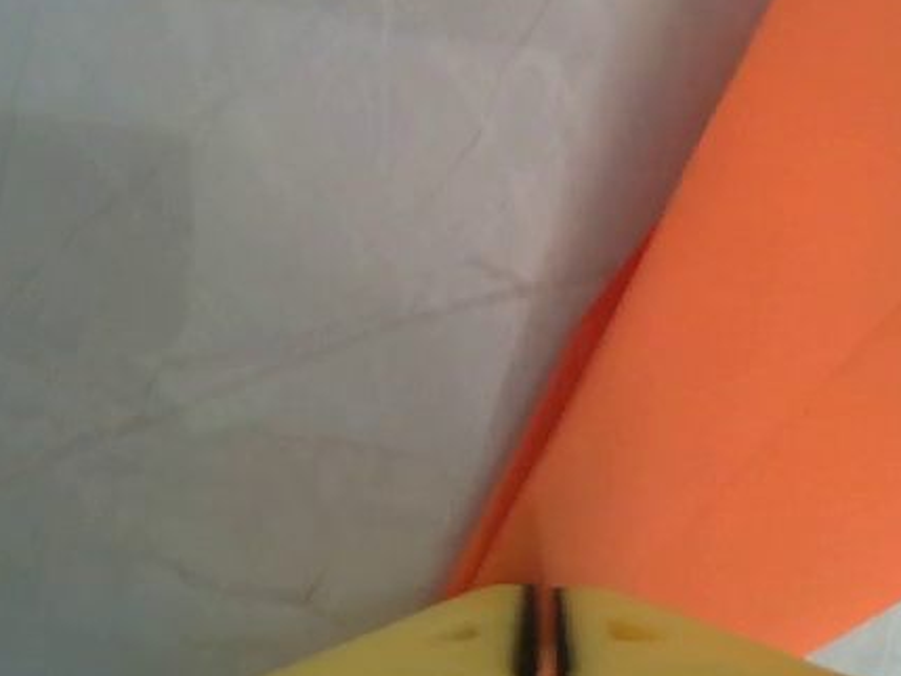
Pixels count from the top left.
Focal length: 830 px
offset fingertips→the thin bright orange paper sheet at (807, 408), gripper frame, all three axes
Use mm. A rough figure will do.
Right by 37 millimetres; up by 10 millimetres; forward by 30 millimetres.

